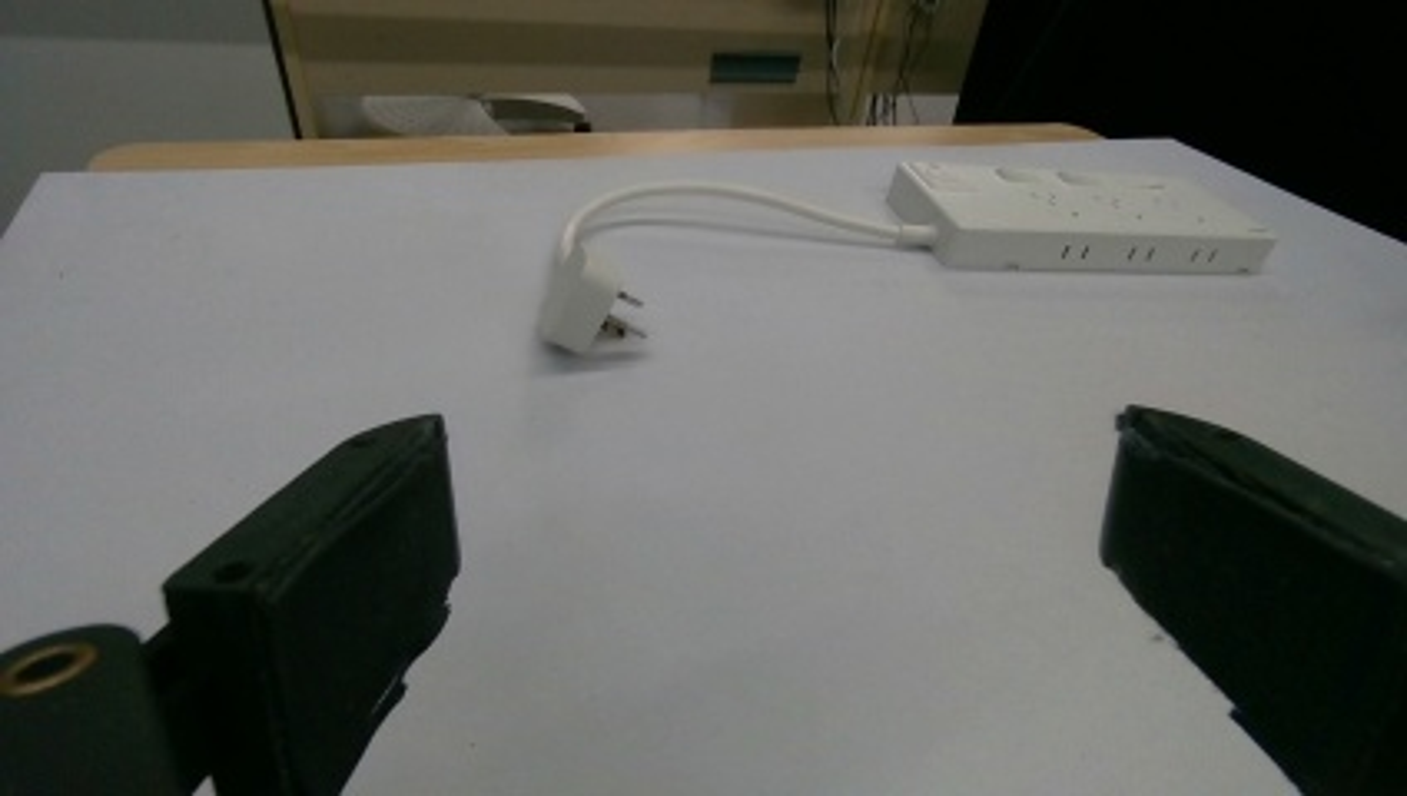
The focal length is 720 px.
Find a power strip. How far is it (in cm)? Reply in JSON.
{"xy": [1023, 220], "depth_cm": 39.1}
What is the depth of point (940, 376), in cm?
30.8
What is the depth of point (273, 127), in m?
1.250
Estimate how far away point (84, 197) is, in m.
0.338
